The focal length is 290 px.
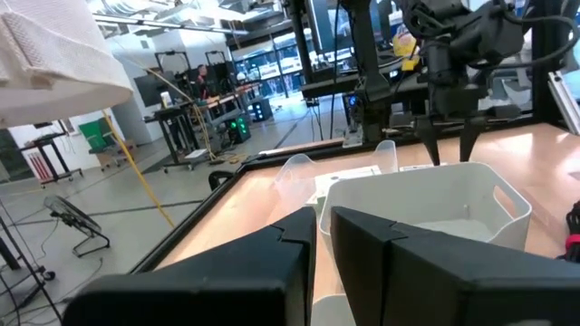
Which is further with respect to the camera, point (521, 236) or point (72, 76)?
point (521, 236)

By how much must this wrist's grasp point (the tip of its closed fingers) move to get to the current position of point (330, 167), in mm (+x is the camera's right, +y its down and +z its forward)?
(82, -15, 604)

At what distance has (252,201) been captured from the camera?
0.662 m

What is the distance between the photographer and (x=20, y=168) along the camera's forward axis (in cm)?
443.9

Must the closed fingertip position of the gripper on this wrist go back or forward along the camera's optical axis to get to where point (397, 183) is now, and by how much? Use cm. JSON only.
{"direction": "forward", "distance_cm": 31.1}

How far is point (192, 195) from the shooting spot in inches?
116.77

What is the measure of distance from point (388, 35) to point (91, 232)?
9.317 feet

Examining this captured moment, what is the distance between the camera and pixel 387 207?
436 mm

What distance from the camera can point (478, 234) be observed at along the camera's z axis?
0.371 m

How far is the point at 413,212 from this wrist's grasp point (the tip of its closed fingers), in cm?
36.4

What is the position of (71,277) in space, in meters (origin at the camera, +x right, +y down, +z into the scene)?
(-1.624, 0.818, 2.128)

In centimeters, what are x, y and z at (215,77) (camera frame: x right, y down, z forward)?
(-113.2, -130.2, 429.2)

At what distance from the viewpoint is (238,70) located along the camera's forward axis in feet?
15.050

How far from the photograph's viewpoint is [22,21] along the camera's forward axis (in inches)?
3.21

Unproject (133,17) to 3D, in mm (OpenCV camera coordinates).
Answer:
(-2359, -2208, 4314)

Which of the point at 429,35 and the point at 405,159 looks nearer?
the point at 429,35

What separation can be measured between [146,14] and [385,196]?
5.127 m

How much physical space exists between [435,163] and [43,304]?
2.570 meters

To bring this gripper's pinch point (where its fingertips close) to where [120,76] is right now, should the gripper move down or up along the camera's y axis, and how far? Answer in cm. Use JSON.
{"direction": "up", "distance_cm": 6.1}

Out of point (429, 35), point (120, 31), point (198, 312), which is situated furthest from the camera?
point (120, 31)

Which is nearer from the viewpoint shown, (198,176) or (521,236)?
(521,236)

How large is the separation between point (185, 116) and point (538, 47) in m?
3.845

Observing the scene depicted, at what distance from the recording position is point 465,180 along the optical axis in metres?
0.394

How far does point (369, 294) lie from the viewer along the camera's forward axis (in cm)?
6.6

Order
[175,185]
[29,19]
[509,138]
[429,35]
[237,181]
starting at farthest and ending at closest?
1. [175,185]
2. [237,181]
3. [509,138]
4. [429,35]
5. [29,19]

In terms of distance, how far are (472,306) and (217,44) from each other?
5.266m

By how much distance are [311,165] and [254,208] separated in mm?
207
